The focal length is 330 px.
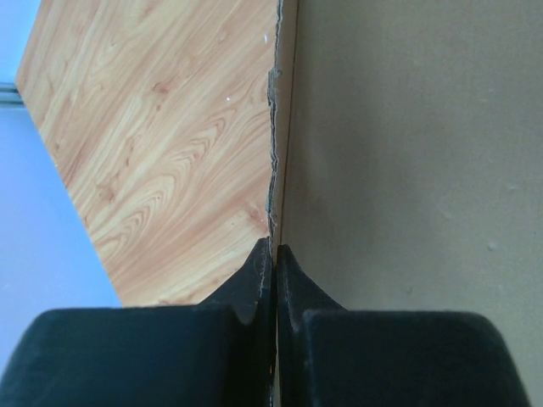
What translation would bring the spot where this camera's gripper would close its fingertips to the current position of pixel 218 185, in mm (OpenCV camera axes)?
(-59, -41, 194)

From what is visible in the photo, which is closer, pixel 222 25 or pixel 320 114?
pixel 320 114

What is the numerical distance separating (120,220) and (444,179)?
1.381 ft

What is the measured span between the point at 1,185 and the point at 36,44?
223 mm

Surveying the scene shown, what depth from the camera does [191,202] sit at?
37.1 cm

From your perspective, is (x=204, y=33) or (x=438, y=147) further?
(x=204, y=33)

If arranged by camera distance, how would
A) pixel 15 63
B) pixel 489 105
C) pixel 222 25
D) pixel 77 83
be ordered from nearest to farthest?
pixel 489 105, pixel 222 25, pixel 77 83, pixel 15 63

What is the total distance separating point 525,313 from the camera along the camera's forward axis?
16.7 cm

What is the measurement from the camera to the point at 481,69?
161 mm

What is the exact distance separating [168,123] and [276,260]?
29.6 centimetres

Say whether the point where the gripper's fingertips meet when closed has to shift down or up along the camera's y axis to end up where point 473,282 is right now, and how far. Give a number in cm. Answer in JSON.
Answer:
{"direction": "down", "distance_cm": 2.2}

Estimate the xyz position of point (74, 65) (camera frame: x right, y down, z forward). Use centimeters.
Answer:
(-27.5, -19.1, 44.4)

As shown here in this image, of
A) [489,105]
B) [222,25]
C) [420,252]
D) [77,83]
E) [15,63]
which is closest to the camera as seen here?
[489,105]

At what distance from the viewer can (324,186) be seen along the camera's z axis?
20.0 cm

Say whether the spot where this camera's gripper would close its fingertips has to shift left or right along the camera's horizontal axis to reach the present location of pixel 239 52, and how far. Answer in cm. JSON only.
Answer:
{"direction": "left", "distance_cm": 3.2}

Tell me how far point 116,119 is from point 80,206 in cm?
18.4

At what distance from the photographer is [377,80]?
7.17 inches

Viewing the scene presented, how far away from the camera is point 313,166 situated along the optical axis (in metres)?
0.199

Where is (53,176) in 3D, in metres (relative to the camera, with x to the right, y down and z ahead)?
(-0.387, -0.052, 0.569)

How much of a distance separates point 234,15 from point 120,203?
11.47 inches

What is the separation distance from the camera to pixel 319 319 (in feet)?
0.111

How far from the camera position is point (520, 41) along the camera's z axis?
6.07 inches

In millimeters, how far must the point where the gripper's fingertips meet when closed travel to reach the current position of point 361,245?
71

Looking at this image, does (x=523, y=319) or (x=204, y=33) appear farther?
(x=204, y=33)

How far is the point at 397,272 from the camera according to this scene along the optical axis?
0.626 feet

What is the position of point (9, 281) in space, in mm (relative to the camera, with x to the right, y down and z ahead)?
(-384, 108, 471)

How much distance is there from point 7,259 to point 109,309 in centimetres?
58.8
